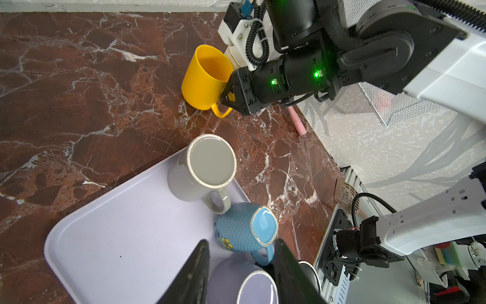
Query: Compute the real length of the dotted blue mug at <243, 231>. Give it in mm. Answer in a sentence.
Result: In real life, the dotted blue mug at <243, 231> is about 115mm long.
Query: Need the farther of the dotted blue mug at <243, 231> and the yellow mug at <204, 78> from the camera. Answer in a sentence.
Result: Comparing how far the dotted blue mug at <243, 231> and the yellow mug at <204, 78> are from the camera, the farther is the yellow mug.
